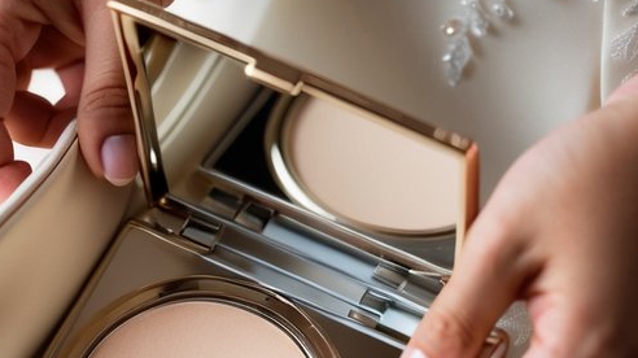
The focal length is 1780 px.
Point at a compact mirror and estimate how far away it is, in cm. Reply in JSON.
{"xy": [289, 144], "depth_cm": 39.5}
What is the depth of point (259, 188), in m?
0.41
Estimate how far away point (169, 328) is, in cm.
40.9
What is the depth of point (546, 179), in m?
0.36
